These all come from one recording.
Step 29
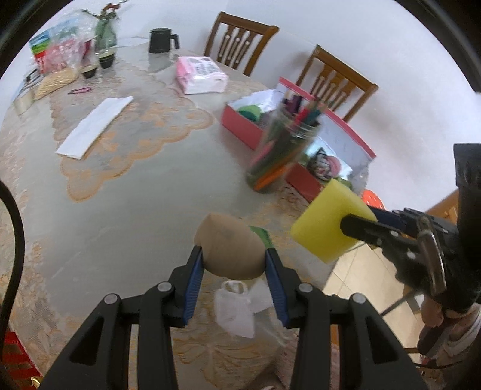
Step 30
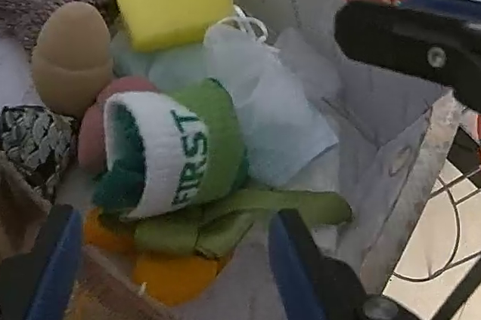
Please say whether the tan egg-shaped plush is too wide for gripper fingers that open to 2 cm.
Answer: yes
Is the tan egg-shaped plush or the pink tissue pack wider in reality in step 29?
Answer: the pink tissue pack
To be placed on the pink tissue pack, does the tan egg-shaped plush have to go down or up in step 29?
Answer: up
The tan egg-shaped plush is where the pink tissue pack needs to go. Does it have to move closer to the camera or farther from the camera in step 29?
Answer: closer
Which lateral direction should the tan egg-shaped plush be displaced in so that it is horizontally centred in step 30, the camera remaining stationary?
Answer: right
